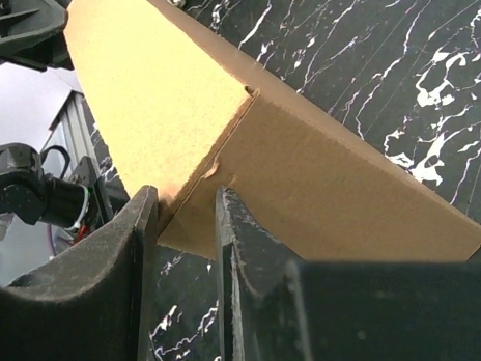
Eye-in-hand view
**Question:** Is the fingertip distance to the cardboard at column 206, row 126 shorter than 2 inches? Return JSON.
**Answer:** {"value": true}

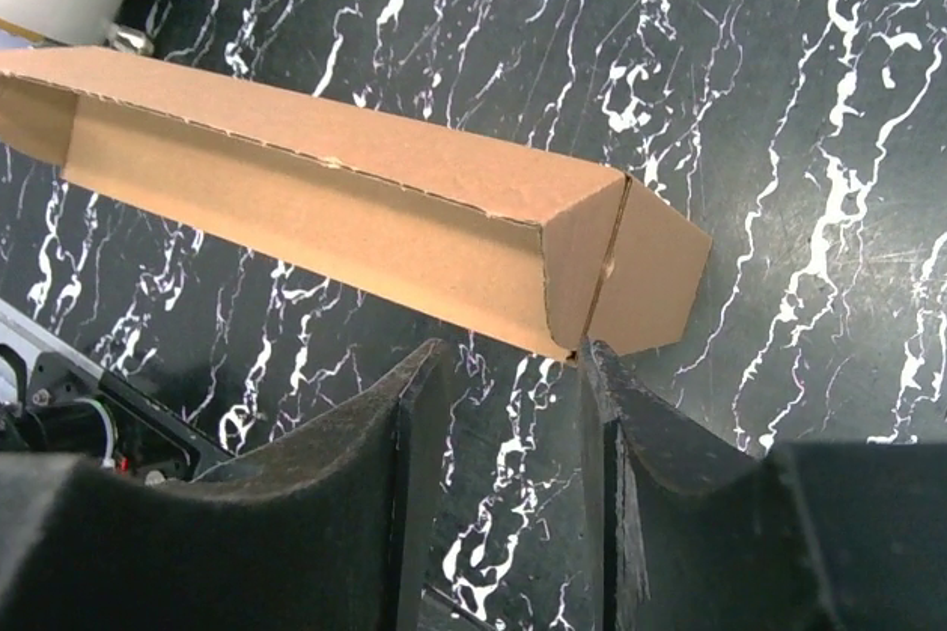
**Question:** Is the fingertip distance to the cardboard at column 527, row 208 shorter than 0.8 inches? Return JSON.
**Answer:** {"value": false}

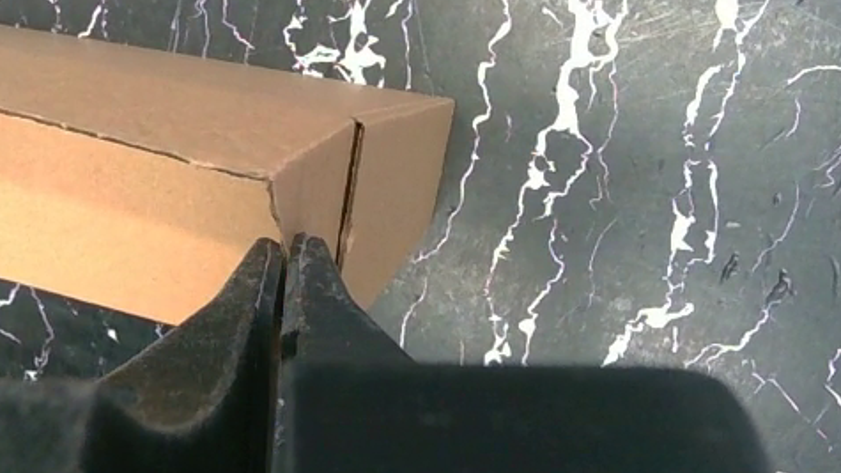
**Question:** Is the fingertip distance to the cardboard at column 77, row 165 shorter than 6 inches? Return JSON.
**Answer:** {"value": true}

